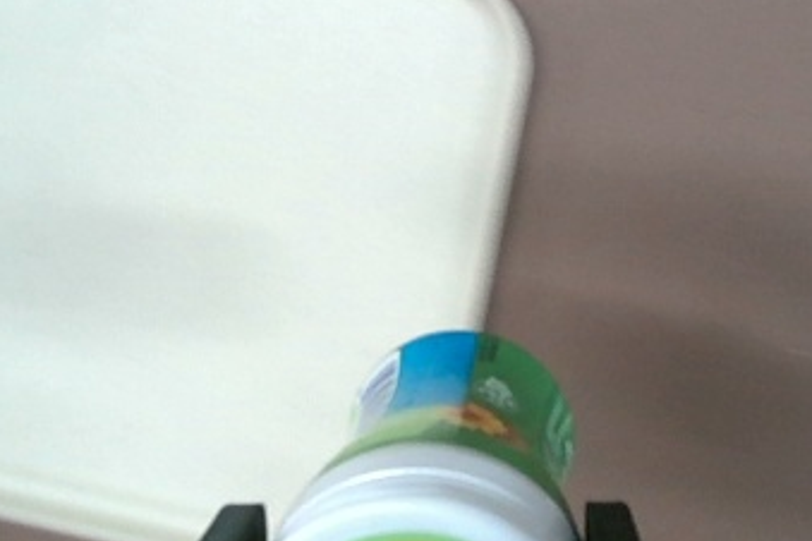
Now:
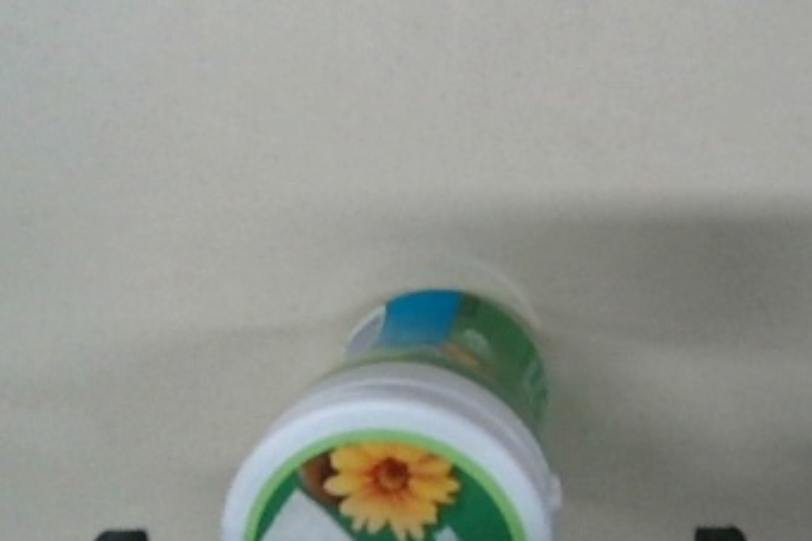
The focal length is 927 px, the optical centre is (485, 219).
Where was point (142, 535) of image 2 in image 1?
on the gripper
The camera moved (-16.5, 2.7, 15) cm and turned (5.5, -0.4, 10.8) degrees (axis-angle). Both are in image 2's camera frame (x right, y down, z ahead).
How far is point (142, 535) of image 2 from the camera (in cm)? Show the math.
Same point in image 1: it moves with the camera, so can't triangulate
Estimated depth ≈ 13.8 cm
